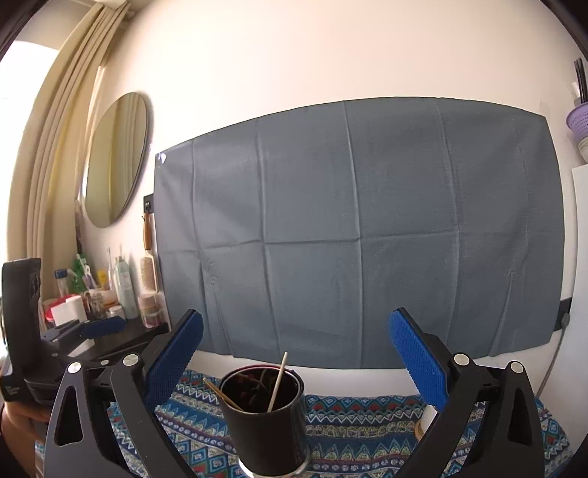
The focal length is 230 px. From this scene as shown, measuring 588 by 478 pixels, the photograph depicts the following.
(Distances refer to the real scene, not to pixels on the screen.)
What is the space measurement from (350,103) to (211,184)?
382 mm

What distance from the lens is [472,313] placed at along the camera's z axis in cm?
37.4

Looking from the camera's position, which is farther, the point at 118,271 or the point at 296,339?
the point at 118,271

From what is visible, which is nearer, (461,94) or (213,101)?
(461,94)

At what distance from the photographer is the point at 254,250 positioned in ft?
1.692

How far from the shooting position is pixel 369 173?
0.434 metres

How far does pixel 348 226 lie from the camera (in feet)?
1.481

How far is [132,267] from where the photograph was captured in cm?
67.2

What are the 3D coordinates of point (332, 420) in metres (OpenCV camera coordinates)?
(0.069, 0.321, 0.316)

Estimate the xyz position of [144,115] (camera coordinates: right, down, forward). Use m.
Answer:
(-0.528, -0.443, 0.610)

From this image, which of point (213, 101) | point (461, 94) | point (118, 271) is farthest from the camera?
point (118, 271)

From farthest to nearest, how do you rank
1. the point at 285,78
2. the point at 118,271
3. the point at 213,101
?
the point at 118,271
the point at 213,101
the point at 285,78

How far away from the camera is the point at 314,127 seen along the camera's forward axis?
1.509ft

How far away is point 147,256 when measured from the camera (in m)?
0.620

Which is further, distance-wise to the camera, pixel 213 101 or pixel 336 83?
pixel 213 101

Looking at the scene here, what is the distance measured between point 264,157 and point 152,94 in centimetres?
59.6

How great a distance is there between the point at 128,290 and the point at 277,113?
2.429 ft

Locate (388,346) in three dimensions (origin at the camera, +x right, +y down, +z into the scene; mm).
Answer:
(206, 232, 437)

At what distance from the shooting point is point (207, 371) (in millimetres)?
587

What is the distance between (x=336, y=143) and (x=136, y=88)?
2.973 feet

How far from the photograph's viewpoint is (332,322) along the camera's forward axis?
18.54 inches

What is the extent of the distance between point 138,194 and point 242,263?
47.1cm

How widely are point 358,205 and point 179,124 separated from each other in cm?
56.7
